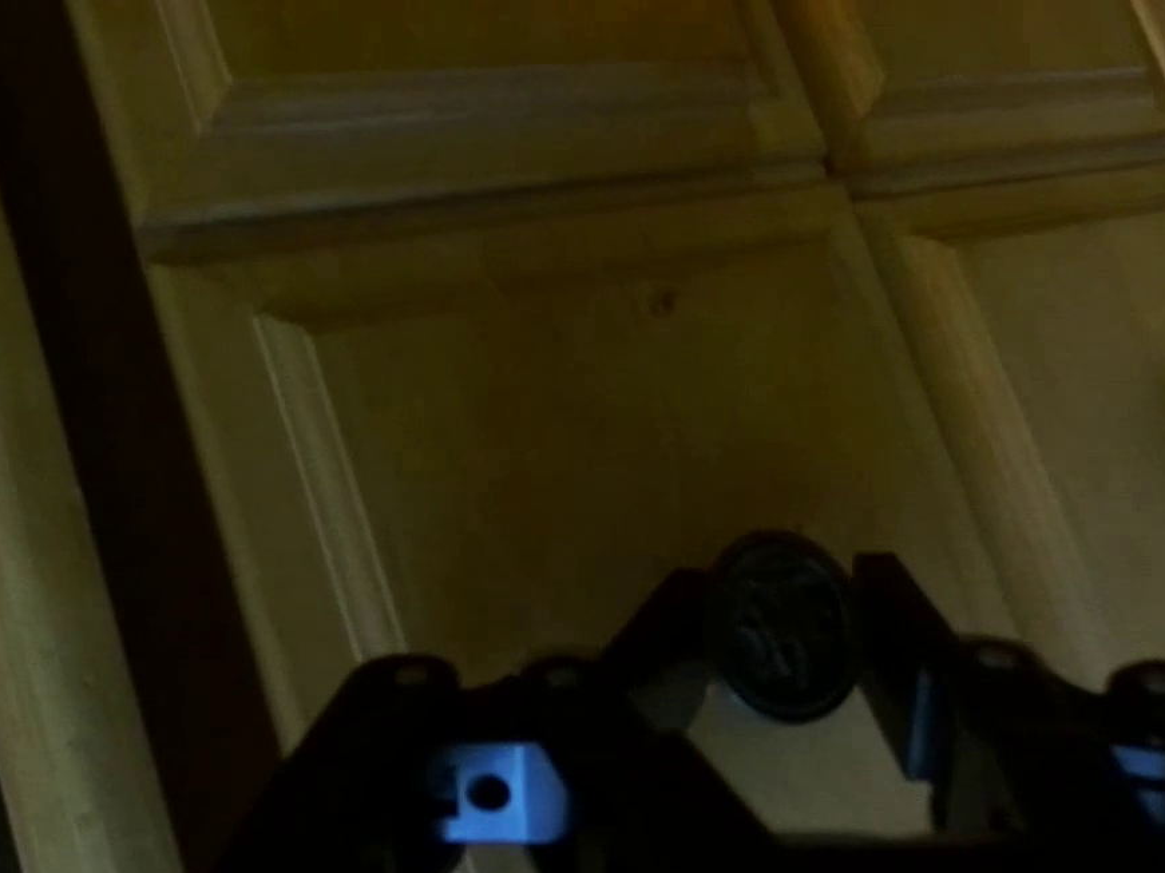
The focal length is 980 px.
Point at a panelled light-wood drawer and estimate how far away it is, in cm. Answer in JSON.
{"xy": [289, 108], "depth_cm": 16.4}
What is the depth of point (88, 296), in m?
0.151
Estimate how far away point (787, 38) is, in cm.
23.3
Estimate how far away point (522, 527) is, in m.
0.165
